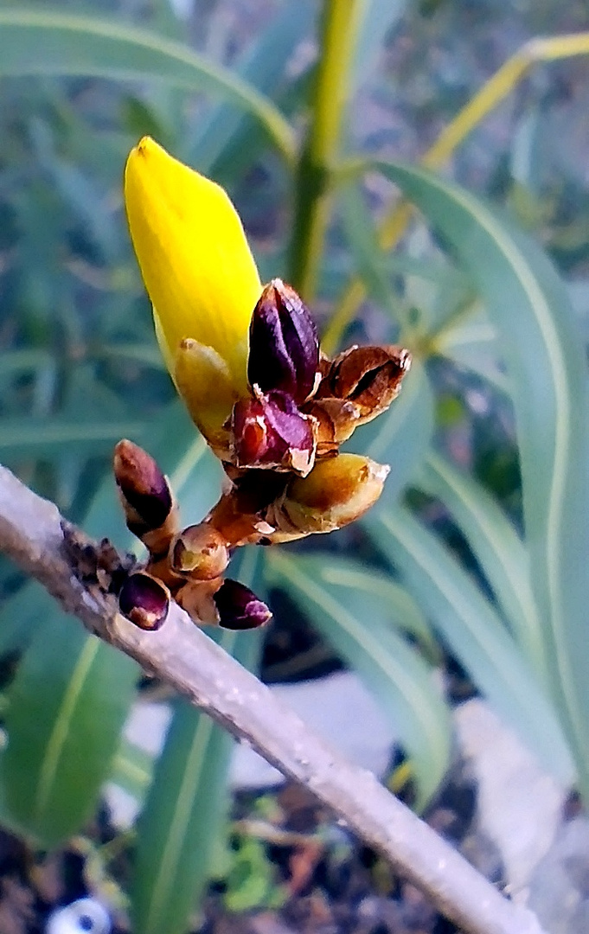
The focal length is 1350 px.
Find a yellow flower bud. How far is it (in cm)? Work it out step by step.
Position in the image: (192, 277)
Edge pixels: (148, 137), (226, 417)
Span in pixels = √((226 − 148)² + (417 − 137)²) = 291 px
Actual span ≈ 1.6 cm
Distance from the camera = focal length × actual span / span in pixels = 1350 × 1.6 / 291 = 7.4 cm
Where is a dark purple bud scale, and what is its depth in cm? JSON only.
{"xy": [283, 343], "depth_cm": 7.2}
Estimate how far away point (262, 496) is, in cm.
7.5
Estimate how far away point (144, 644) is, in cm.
7.9
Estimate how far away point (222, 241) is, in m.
0.076
